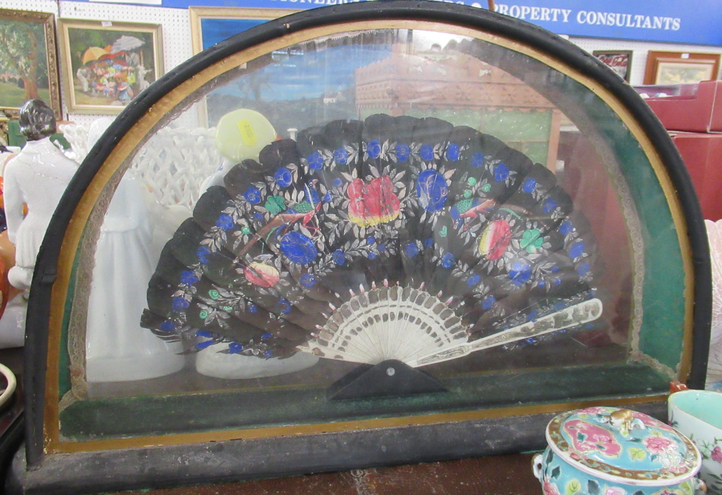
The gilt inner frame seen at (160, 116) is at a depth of 53 centimetres.
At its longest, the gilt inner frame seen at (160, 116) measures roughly 58 centimetres.
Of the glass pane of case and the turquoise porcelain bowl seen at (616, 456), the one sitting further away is the glass pane of case.
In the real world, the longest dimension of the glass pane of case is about 61 centimetres.
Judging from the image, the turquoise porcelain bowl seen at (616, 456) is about 13 centimetres long.
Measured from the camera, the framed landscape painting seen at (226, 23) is 113 centimetres away.
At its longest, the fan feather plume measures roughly 44 centimetres.
